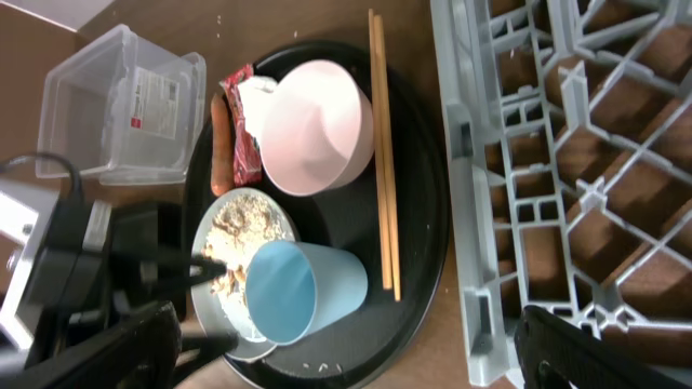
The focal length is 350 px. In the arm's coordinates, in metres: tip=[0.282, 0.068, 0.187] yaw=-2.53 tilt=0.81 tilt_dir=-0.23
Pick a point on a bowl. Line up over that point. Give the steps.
Bowl: pixel (316, 139)
Spot straight below the gripper: (454, 286)
Gap right in the image ≈ -0.168 m
Gap up in the image ≈ 0.125 m
Image right, in the arm's axes = (cos(yaw), sin(yaw)) = (cos(-2.53), sin(-2.53)) = (-0.819, -0.574)
Image up, in the arm's axes = (-sin(yaw), cos(yaw)) = (0.574, -0.819)
Move = gap right * image right + gap up * image up = -0.168 * (-0.819, -0.574) + 0.125 * (0.574, -0.819) = (0.209, -0.006) m
Target = tip + move = (0.282, 0.068) + (0.209, -0.006) = (0.491, 0.062) m
Distance to move = sqrt(0.209^2 + (-0.006)^2) = 0.209 m
Lined up before the move (within 0.02 m)? 0.209 >= 0.02, so no
